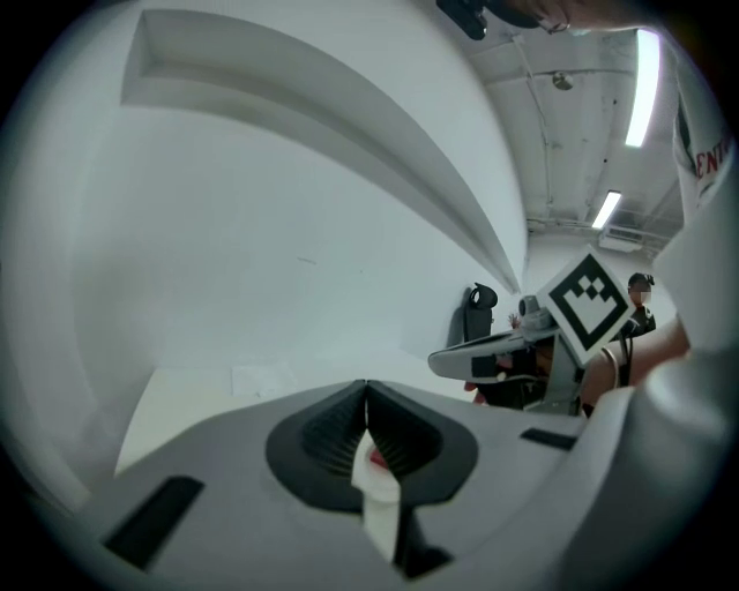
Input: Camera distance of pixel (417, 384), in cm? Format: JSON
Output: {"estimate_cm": 45.4}
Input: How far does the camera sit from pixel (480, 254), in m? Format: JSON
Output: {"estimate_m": 1.236}
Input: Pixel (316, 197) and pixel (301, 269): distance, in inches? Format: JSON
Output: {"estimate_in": 7.3}
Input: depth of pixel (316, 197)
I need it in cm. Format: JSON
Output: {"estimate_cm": 39.5}
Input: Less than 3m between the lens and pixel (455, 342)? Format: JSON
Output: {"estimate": true}
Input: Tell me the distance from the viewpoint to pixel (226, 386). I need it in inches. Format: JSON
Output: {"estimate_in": 10.6}
